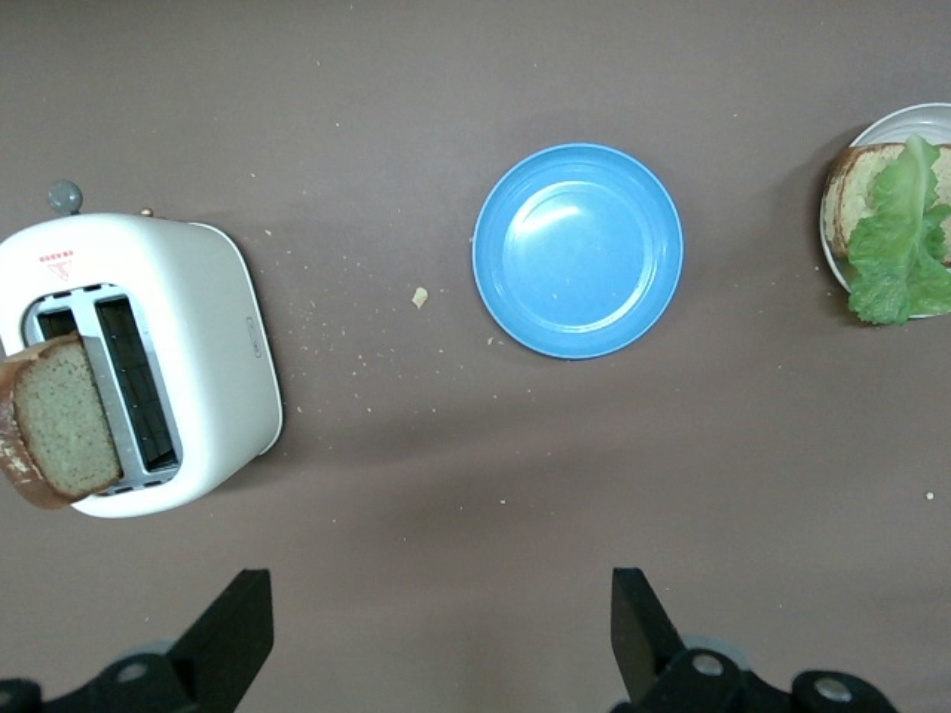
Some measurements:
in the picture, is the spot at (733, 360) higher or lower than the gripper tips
higher

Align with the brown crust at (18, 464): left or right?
left

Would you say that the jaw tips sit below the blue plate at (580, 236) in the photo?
yes

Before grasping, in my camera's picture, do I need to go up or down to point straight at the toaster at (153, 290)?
up

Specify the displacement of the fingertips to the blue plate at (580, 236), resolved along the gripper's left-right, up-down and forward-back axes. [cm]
right by 10.5, up by 14.8 and forward by 40.2

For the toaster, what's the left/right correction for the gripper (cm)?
left by 21.9

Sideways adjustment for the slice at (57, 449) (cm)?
left by 26.2

